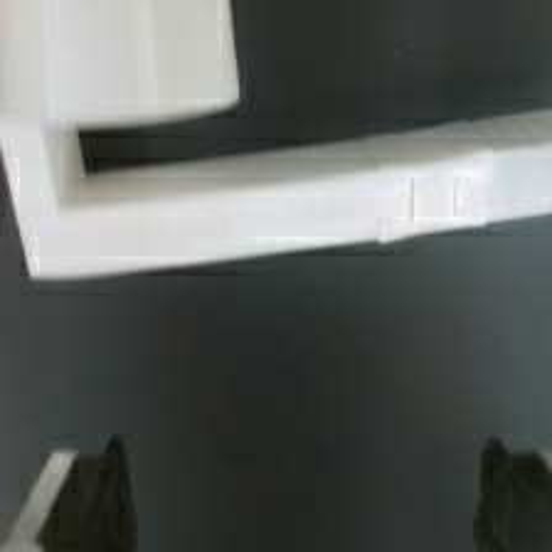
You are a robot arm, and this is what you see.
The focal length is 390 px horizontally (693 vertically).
Of the white L-shaped rail seen at <272, 210> and the spot at <11, 499>, which is a longer way from the camera? Reply in plain English.
=> The spot at <11, 499> is further.
camera to the spot at <400, 284> distance pls
Reply in plain English.
=> Its depth is about 23.0 cm.
What's the depth of the spot at <267, 232> in this frame? Reply in plain English.
=> The camera is 18.4 cm from the spot at <267, 232>.
Which one is closer up, the spot at <486, 343> or the spot at <407, 99>? Reply in plain English.
=> The nearer one is the spot at <407, 99>.
What's the camera's distance to the spot at <294, 89>? Reply in plain English.
=> Maybe 19.9 cm.
